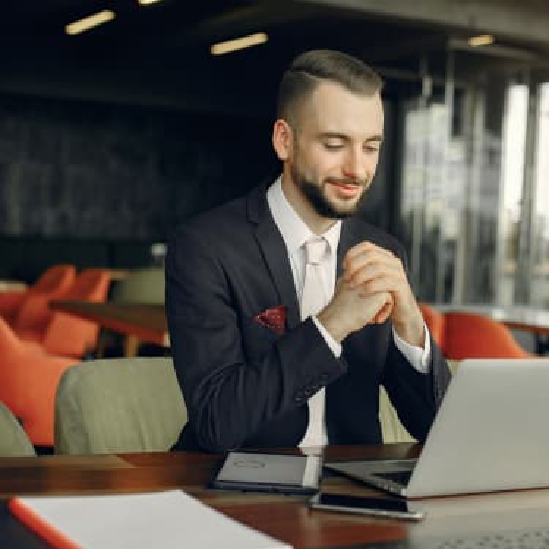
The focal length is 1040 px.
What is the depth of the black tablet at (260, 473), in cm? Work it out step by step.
Endpoints: (217, 470), (320, 476)
Physical size ≈ 14.6 cm
Size in pixels = √((320 − 217)² + (476 − 470)²) = 103 px
Depth = focal length × physical size / size in pixels = 1040 × 14.6 / 103 = 147.4 cm
